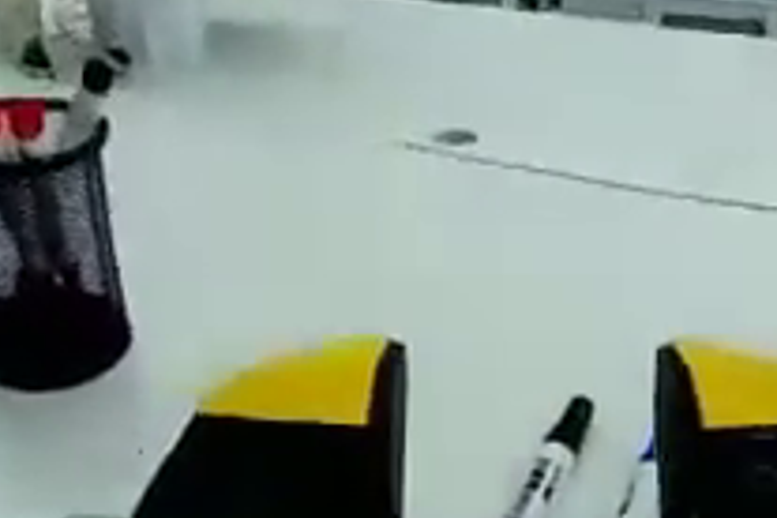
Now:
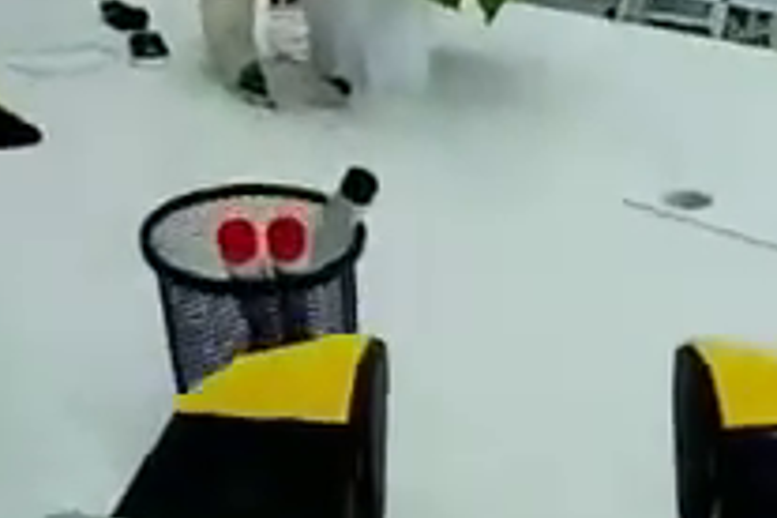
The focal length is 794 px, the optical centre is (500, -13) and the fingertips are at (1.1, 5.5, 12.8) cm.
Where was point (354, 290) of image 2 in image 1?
[101, 181]
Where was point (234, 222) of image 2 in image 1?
out of view
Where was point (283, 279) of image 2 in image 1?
[29, 164]
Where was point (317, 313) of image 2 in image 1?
[65, 202]
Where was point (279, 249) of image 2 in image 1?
[21, 130]
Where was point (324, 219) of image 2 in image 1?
[68, 113]
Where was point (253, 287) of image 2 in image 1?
[4, 176]
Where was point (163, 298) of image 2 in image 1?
out of view
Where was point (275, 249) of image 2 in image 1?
[18, 130]
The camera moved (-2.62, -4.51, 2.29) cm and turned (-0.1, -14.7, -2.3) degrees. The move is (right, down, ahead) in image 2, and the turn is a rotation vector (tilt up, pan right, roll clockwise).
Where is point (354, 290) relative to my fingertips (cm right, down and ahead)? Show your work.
Same point in image 1: (101, 181)
Lens distortion: significant, but it mostly cancels in the depth
With the camera's turn undone = (101, 181) rotated by (0.1, 14.7, 2.3) degrees = (325, 152)
Shift in y = 152 - 290 = -138 px
Pixels from centre = 152 - (-13) = 165 px
Depth = (focal length · move down - pixels from centre · move ahead) / shift = (794 · (-4.51) - 165 · 2.29) / (-138) = (-3580.94 - 377.85) / (-138) = -3958.79 / (-138) = 28.7 cm
Right of the camera ≈ -5.6 cm
Down from the camera ≈ 11.7 cm
From the fingertips = (right, down, depth) - fingertips = (-5.6, 11.7, 28.7) - (1.1, 5.5, 12.8) = (-6.7, 6.2, 15.9) cm
Would closing now pinch that exact spot? no
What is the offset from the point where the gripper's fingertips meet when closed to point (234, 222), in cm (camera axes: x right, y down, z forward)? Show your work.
Same point in image 1: out of view, so can't triangulate
Depth ≈ 25.1 cm
Right of the camera ≈ -9.1 cm
Down from the camera ≈ 8.0 cm
From the fingertips = (right, down, depth) - fingertips = (-9.1, 8.0, 25.1) - (1.1, 5.5, 12.8) = (-10.2, 2.5, 12.3) cm
Would closing now pinch that exact spot? no
